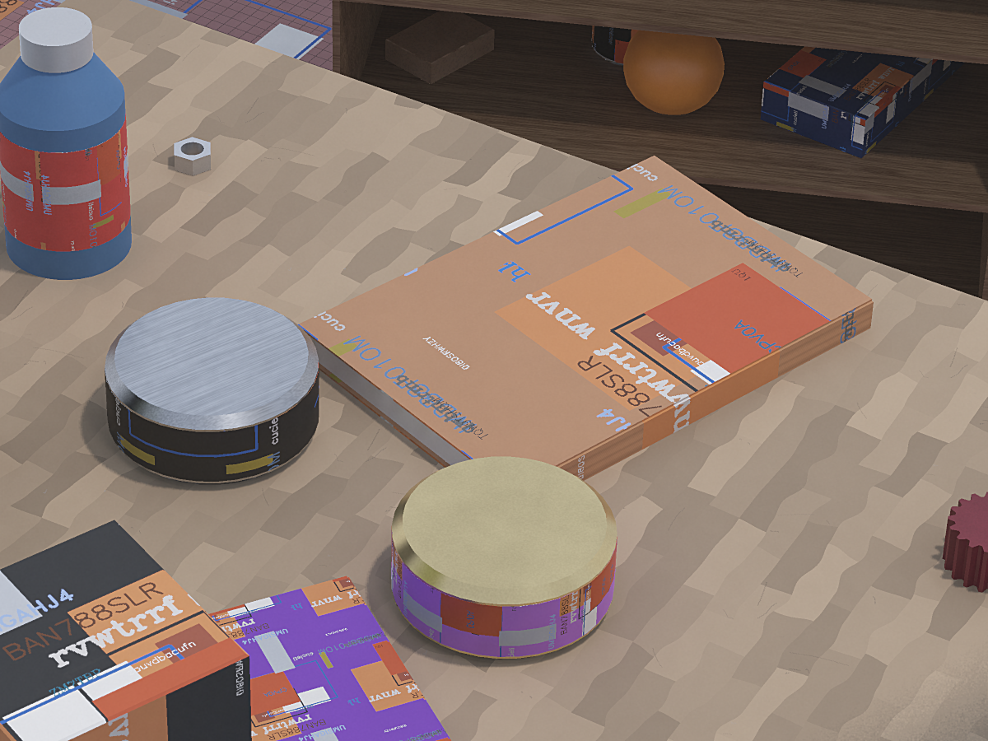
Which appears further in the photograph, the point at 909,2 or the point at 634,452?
the point at 909,2

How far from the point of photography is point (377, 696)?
4.146 ft

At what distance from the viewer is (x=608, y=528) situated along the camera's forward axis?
1.302 meters

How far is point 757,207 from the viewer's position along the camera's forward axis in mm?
2910

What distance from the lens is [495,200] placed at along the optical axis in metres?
1.530

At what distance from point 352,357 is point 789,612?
217 mm

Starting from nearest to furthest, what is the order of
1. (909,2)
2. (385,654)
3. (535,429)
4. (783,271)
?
(385,654)
(535,429)
(783,271)
(909,2)

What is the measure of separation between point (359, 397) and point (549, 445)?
0.296ft

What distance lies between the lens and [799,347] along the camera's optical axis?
143.4cm

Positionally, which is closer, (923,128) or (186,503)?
(186,503)

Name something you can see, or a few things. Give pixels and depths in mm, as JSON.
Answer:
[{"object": "book", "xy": [587, 326], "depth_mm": 1434}, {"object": "can", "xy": [503, 557], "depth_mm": 1287}]

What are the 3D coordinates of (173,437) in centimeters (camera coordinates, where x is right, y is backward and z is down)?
(-12.5, -135.3, 2.6)

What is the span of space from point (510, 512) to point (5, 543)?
0.650 feet

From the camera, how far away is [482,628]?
1.281 meters

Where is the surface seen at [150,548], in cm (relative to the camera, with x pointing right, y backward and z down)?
(-13.3, -134.0, 6.9)

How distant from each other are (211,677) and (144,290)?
0.491 metres

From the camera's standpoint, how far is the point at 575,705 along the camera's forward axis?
1.276 meters

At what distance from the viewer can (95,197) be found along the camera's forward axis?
4.774 feet
